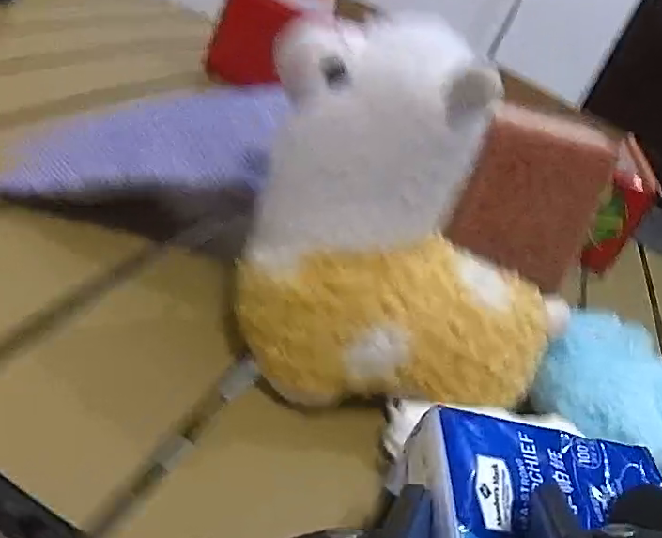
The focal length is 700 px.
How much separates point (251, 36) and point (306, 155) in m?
0.321

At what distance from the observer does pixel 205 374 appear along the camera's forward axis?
0.217m

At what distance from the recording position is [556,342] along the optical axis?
248 millimetres

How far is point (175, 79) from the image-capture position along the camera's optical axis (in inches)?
18.23

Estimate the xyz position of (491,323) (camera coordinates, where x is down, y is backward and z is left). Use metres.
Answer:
(0.017, -0.216, -0.050)

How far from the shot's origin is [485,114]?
0.189 m

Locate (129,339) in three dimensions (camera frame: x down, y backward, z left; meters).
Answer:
(0.021, -0.216, 0.065)

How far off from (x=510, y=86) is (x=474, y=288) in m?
0.482

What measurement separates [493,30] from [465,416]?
159.4cm

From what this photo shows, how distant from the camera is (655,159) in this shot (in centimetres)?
359.9

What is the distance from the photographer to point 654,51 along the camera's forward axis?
135.22 inches

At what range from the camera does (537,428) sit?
0.167 metres

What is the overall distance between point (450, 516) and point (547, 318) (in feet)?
0.347

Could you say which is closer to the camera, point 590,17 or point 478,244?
point 478,244

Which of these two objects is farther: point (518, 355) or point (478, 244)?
point (478, 244)

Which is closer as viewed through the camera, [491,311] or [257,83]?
[491,311]

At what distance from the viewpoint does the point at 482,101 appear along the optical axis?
185mm

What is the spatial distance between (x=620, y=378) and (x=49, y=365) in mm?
193

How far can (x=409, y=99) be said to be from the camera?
0.184 metres

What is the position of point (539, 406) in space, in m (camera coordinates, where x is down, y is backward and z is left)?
(0.050, -0.242, -0.075)

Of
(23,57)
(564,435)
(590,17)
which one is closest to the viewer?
(564,435)

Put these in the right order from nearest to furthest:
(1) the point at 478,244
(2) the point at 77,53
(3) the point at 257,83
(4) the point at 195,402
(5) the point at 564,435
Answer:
(5) the point at 564,435
(4) the point at 195,402
(1) the point at 478,244
(2) the point at 77,53
(3) the point at 257,83

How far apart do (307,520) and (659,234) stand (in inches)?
136.38
